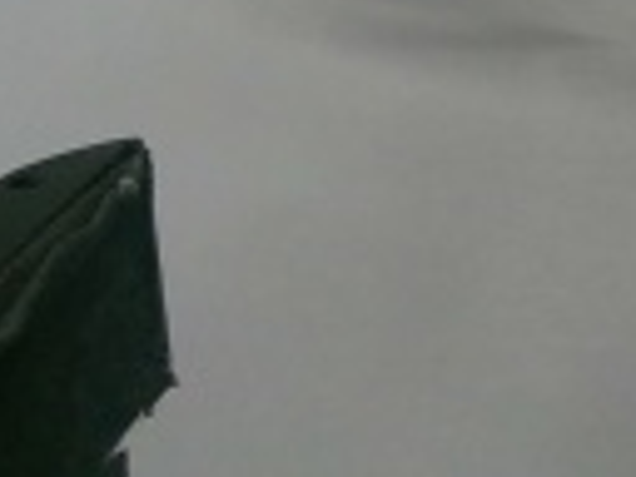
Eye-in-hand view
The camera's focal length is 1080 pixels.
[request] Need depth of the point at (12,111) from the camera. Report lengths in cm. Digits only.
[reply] 21.6
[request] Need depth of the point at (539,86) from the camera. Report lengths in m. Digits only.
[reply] 0.195
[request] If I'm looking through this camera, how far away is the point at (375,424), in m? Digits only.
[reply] 0.164
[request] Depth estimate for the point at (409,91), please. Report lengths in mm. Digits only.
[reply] 200
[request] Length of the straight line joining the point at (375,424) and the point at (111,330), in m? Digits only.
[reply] 0.081
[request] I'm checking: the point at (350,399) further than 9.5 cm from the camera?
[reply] yes
